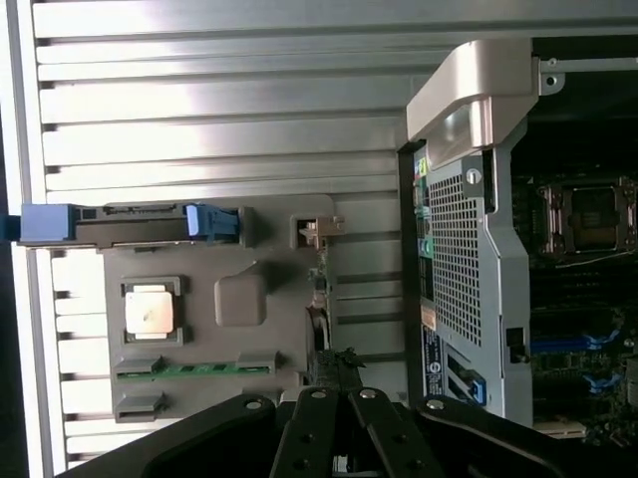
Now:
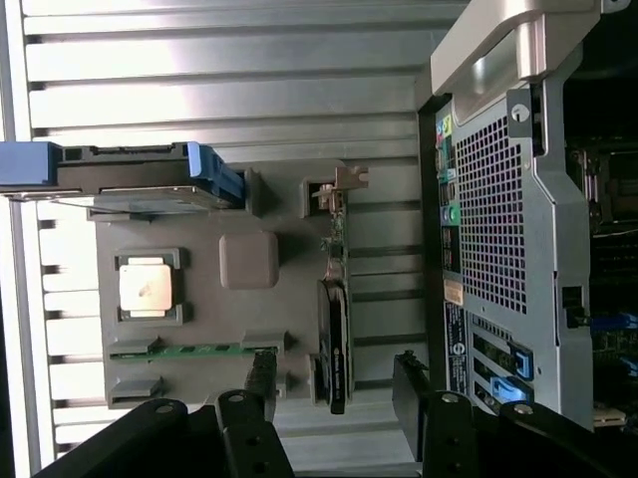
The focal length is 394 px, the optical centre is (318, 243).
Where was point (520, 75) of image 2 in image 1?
[473, 144]
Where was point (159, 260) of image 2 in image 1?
[162, 287]
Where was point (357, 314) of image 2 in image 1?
[342, 335]
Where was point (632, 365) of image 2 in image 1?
[592, 383]
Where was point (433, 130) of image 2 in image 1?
[411, 169]
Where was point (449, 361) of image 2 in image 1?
[426, 379]
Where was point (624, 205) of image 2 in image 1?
[586, 236]
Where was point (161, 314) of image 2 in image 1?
[164, 336]
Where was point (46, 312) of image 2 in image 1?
[58, 333]
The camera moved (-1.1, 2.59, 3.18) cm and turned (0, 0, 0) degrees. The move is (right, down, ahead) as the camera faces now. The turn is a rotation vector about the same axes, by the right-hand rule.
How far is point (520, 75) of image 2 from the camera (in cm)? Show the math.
Match in image 1: (473, 144)
Lens distortion: small
Corrected for the turn = (473, 144) rotated by (0, 0, 0) degrees = (473, 144)
Parallax in y = 144 - 75 = 69 px
Pixels from centre = 144 - 243 = -99 px
Depth = (focal length · move down - pixels from centre · move ahead) / parallax = (394 · 2.59 - (-99) · 3.18) / 69 = (1020.46 - (-314.82)) / 69 = 1335.28 / 69 = 19.4 cm
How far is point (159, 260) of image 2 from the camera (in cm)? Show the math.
Match in image 1: (162, 287)
Lens distortion: small
Corrected for the turn = (162, 287) rotated by (0, 0, 0) degrees = (162, 287)
Parallax in y = 287 - 260 = 27 px
Pixels from centre = 287 - 243 = 44 px
Depth = (focal length · move down - pixels from centre · move ahead) / parallax = (394 · 2.59 - 44 · 3.18) / 27 = (1020.46 - 139.92) / 27 = 880.54 / 27 = 32.6 cm
